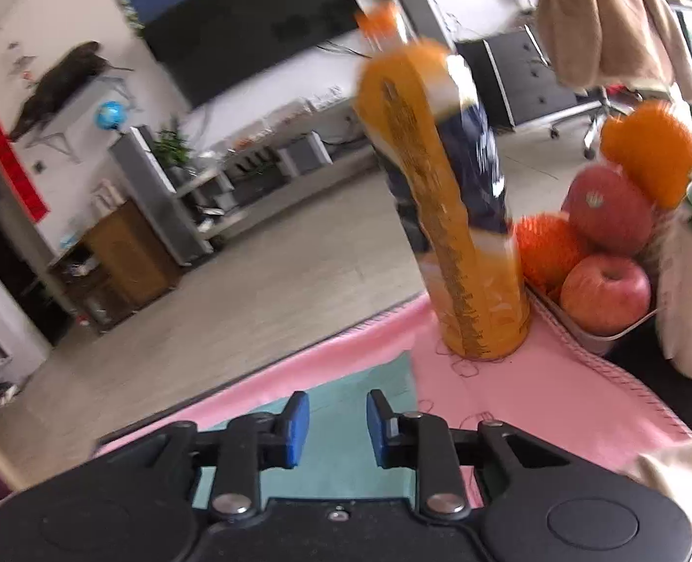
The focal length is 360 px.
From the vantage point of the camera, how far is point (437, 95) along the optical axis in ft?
0.685

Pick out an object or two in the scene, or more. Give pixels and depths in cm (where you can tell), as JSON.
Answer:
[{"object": "tall orange juice bottle", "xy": [456, 229], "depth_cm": 26.0}, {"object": "pink blanket", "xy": [529, 395], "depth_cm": 27.3}, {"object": "white bottle", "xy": [690, 278]}]

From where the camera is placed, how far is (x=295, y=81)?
1932 mm

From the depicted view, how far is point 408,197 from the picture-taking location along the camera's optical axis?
0.268 metres

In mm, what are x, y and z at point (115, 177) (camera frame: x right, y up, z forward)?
(-1487, 712, 1976)

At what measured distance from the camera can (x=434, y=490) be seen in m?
0.058

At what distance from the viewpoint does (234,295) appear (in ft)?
5.332

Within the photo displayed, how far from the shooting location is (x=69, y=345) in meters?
2.438

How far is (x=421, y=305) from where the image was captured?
40.2 centimetres

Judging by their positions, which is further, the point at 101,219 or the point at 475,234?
the point at 101,219

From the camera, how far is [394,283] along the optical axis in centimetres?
119.8

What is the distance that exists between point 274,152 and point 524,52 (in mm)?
1625

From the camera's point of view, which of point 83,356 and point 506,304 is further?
point 83,356

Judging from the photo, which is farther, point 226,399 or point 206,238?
point 206,238

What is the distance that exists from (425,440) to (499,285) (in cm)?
23.7

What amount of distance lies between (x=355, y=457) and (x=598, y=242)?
0.972 ft

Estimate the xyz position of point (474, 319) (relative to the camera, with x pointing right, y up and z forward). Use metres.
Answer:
(0.112, -0.032, 0.306)

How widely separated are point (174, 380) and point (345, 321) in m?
0.739
